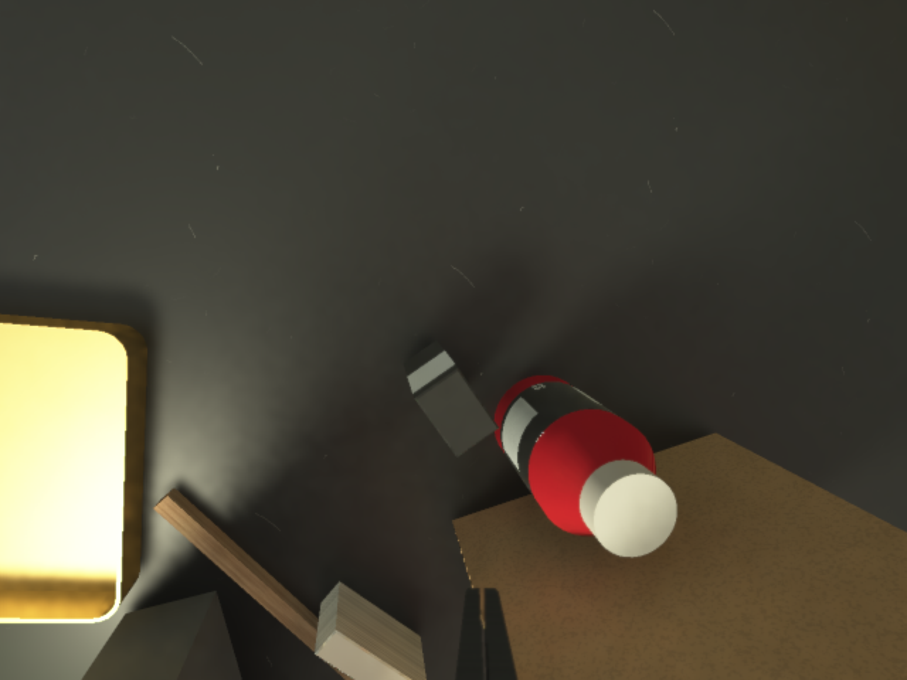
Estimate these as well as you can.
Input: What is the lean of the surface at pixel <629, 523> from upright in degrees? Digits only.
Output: 90
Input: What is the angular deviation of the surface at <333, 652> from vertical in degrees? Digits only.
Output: 90
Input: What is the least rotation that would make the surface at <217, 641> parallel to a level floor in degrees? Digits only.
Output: 90
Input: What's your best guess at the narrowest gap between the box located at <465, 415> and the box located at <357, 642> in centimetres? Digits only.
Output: 10.4
